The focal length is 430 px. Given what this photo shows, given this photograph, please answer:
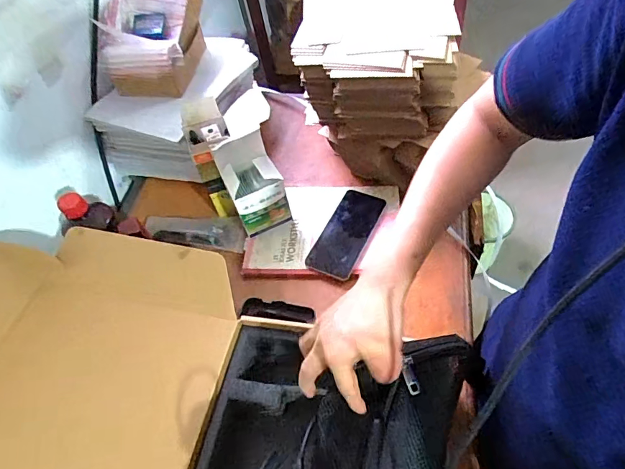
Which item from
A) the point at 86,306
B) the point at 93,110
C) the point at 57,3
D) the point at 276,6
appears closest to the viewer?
the point at 86,306

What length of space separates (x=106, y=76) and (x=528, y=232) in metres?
1.534

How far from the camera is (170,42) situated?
2.298 feet

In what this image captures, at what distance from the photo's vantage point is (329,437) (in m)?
0.438

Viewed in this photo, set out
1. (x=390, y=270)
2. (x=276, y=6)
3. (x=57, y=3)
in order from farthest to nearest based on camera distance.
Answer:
(x=276, y=6) → (x=57, y=3) → (x=390, y=270)

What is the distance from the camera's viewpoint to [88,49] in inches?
29.60

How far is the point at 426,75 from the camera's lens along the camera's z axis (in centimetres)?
60.8

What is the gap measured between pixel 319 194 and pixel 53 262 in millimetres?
418

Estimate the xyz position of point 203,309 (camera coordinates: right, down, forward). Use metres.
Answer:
(-0.136, 0.095, 0.551)

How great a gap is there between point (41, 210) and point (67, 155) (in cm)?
9.6

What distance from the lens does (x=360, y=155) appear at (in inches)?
27.71

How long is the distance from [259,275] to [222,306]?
0.456 ft

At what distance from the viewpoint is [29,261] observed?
1.754 ft

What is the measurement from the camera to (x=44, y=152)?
686 millimetres

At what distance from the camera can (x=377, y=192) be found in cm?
73.9

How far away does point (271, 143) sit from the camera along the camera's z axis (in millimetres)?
854

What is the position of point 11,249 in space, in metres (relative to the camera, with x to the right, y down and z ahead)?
(-0.344, 0.017, 0.522)

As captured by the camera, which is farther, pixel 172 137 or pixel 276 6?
pixel 276 6

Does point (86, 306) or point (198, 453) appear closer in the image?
point (198, 453)

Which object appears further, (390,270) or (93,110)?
(93,110)

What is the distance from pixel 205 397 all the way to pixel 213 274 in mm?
144

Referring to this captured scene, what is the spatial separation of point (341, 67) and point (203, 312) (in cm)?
38.7

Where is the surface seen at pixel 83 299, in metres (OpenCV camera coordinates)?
(-0.281, 0.080, 0.553)
